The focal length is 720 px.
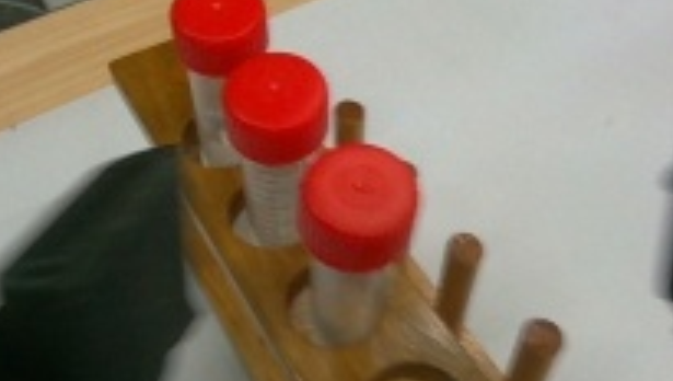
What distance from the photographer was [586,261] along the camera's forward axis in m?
0.27

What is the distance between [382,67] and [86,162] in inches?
5.42

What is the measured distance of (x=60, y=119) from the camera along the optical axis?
31.9cm

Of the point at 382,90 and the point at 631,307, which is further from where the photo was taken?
the point at 382,90

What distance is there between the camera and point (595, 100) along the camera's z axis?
1.036 ft

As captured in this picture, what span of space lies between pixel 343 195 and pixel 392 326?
47 millimetres

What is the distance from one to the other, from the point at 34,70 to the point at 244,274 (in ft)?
0.84

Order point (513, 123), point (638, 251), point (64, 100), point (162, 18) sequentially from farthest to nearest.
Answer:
point (162, 18) → point (64, 100) → point (513, 123) → point (638, 251)

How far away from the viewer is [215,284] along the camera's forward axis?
9.72 inches

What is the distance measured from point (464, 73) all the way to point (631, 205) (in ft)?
0.32

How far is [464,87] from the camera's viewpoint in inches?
12.73

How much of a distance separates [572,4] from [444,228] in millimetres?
158

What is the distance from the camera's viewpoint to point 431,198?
0.936ft

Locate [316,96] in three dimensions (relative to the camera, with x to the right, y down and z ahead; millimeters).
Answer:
(-4, -18, 138)

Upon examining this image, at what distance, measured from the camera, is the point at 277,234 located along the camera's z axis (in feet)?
0.55

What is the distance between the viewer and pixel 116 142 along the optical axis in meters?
0.31

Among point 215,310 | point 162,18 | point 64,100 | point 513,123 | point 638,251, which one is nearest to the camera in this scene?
point 215,310

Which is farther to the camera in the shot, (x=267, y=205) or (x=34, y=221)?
(x=34, y=221)

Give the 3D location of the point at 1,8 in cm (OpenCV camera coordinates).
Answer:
(-64.3, -35.2, 138.3)

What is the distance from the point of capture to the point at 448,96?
32.0 cm

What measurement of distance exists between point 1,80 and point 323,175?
0.983 ft

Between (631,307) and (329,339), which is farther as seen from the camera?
(631,307)

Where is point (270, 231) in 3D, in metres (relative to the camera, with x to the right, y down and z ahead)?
(-0.015, 0.009, 0.164)
